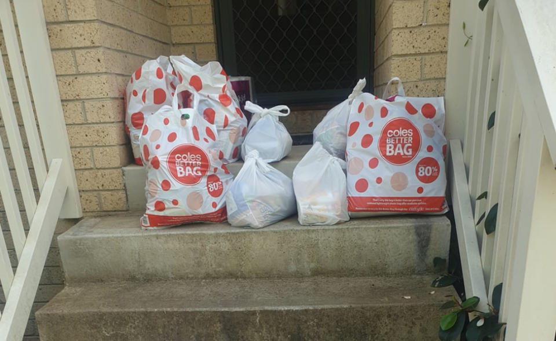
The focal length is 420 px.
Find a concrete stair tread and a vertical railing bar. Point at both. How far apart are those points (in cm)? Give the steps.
Concrete stair tread: pixel (245, 296), depth: about 122.2 cm
Vertical railing bar: pixel (493, 138), depth: about 106.4 cm
Difference in the image plane: about 77.4 cm
Depth difference = 122.2 - 106.4 = 15.8 cm
Total distance = sqrt(difference in the image plane^2 + depth difference^2) = sqrt(77.4^2 + 15.8^2) = 79.0 cm
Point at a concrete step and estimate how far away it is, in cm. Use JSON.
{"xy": [248, 310], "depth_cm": 115.7}
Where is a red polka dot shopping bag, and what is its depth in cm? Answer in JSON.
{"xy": [182, 168], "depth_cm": 132.6}
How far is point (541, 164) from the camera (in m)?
0.750
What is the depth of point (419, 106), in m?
1.326
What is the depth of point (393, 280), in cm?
126.7
